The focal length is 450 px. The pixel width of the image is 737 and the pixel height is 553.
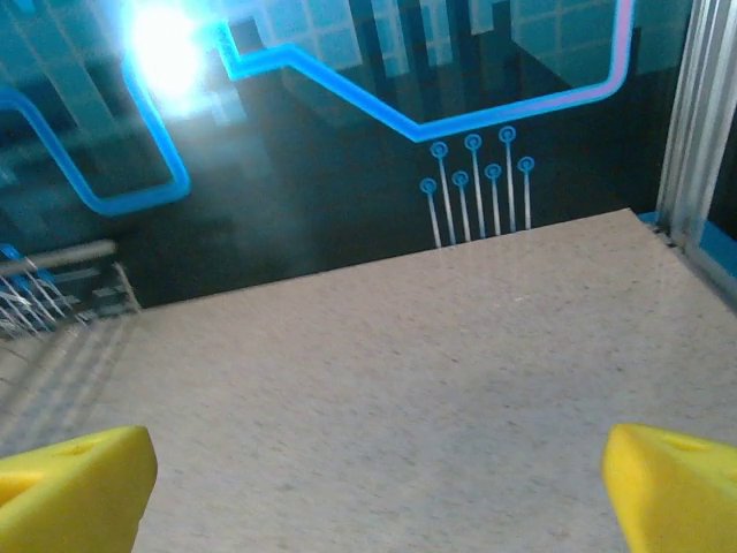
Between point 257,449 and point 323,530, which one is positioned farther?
point 257,449

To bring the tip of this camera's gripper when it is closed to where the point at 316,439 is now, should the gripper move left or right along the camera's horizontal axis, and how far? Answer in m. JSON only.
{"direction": "left", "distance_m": 0.048}

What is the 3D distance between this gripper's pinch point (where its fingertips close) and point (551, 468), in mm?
279

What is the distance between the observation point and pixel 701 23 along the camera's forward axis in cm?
40.6

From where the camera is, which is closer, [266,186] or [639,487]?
[639,487]

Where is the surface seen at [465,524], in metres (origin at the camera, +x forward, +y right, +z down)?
(0.305, 0.065, 0.166)

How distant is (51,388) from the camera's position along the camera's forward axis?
52.4 cm

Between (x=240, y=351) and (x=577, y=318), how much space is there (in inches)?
13.72

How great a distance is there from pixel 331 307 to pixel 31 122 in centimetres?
36.5

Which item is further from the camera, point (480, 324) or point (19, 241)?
point (19, 241)

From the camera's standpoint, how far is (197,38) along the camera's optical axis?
16.47 inches

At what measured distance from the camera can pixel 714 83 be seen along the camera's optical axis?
419 millimetres

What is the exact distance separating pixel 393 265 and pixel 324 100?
0.673ft

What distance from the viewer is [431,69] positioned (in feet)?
1.440

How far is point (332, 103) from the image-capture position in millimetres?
457

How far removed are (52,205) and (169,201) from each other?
13.7cm

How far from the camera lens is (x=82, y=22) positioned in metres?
0.408

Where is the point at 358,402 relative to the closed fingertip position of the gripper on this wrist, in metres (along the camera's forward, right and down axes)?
(0.313, -0.012, 0.075)

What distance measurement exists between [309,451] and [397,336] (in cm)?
14.2

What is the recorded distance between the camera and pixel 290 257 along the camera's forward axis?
567 mm

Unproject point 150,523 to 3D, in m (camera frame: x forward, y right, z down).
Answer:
(0.360, -0.178, 0.196)

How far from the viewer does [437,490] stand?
0.328 metres

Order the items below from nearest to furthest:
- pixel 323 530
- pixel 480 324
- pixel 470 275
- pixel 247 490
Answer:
pixel 323 530, pixel 247 490, pixel 480 324, pixel 470 275

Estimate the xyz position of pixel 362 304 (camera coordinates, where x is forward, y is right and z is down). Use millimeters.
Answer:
(511, -9, 27)

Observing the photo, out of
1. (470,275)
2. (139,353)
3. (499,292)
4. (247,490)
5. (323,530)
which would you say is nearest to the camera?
(323,530)

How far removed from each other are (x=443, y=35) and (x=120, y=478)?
0.447 meters

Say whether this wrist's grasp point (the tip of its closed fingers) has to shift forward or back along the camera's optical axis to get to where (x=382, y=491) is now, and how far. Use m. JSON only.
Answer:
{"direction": "forward", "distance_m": 0.244}
